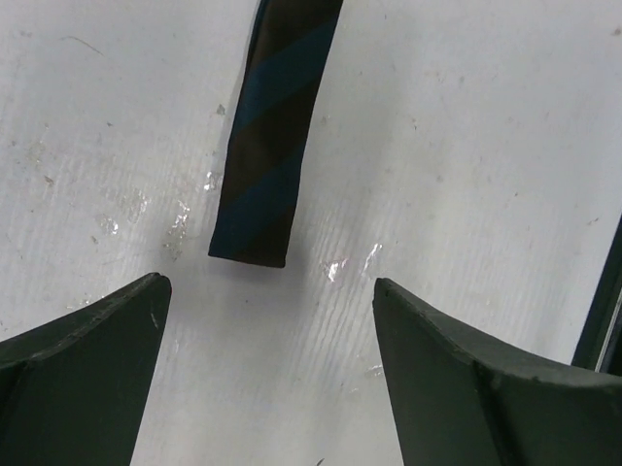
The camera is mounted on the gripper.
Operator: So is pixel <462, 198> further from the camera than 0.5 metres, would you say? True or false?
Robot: False.
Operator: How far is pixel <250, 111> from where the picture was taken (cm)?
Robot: Maybe 18.2 centimetres.
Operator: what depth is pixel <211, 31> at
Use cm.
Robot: Estimated at 19.5 centimetres.
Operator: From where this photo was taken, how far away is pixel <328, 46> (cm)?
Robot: About 19.5 centimetres.
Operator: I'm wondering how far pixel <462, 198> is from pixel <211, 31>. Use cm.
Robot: Around 14.9 centimetres.
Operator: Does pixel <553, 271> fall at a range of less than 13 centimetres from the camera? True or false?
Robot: False.
